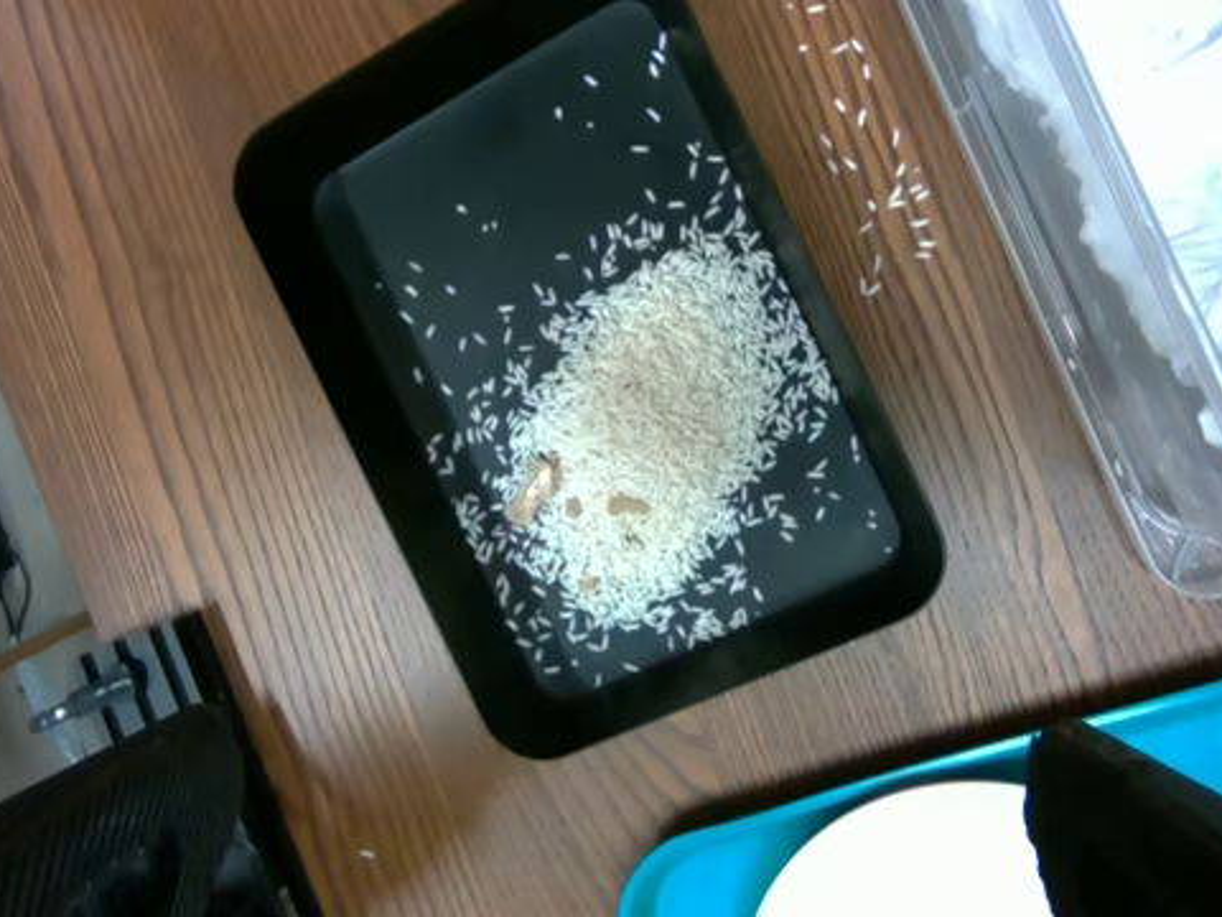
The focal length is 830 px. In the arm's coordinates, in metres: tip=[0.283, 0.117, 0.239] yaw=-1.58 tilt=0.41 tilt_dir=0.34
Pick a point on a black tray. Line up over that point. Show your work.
Black tray: pixel (434, 149)
Where the gripper would land: (724, 501)
Offset right in the image ~ -0.122 m
Offset up in the image ~ 0.145 m
Image right, in the arm's axes = (cos(yaw), sin(yaw)) = (cos(-1.58), sin(-1.58)) = (-0.009, -1.000)
Image up, in the arm's axes = (-sin(yaw), cos(yaw)) = (1.000, -0.009)
Move = offset right * image right + offset up * image up = -0.122 * (-0.009, -1.000) + 0.145 * (1.000, -0.009) = (0.146, 0.121) m
Target = tip + move = (0.283, 0.117) + (0.146, 0.121) = (0.429, 0.238) m
Length of the move = sqrt(0.146**2 + 0.121**2) = 0.190 m
Already lined up (within 0.02 m)? 0.190 >= 0.02, so no
